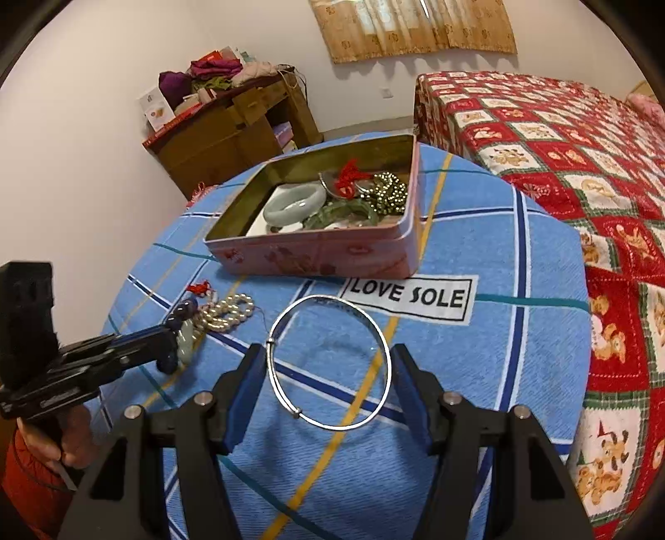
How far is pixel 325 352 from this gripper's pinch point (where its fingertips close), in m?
0.036

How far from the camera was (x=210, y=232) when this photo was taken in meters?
0.243

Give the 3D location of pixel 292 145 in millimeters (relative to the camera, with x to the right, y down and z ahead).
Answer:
(-235, -1008, 1658)

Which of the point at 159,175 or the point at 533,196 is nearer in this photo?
the point at 533,196

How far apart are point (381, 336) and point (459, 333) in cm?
4.8

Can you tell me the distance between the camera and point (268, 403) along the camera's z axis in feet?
0.499

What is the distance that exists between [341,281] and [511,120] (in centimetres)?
44.6

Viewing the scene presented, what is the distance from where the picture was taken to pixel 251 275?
0.243 m

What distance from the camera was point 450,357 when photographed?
0.124 m

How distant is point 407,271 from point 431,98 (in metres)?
0.793

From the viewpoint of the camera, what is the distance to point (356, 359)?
0.497 feet

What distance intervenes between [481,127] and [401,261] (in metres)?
0.368

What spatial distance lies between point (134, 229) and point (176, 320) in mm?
1263

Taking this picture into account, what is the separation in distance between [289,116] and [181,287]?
1.790m

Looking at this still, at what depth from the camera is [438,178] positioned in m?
0.225

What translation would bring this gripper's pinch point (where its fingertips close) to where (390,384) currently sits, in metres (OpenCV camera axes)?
(0.035, 0.019, 0.000)

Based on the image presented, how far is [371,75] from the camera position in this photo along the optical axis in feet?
4.912

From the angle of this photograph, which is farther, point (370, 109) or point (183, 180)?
point (370, 109)

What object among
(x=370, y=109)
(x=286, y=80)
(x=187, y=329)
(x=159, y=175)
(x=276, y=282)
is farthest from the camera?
(x=370, y=109)

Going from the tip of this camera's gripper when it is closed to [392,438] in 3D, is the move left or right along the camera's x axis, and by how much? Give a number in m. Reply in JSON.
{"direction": "right", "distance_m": 0.033}

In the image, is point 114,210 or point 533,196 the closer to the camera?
point 533,196

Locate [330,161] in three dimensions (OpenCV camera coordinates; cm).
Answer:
(0.7, -14.5, 27.9)

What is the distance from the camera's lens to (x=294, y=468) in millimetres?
114

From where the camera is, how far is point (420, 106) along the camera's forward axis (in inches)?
39.04

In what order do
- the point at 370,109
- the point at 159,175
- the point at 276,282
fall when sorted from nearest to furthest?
the point at 276,282, the point at 159,175, the point at 370,109

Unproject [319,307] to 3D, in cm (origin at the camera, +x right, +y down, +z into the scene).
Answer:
(-0.4, 1.7, 19.0)

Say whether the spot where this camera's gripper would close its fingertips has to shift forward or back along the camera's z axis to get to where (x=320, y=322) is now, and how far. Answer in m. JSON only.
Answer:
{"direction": "forward", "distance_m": 0.052}
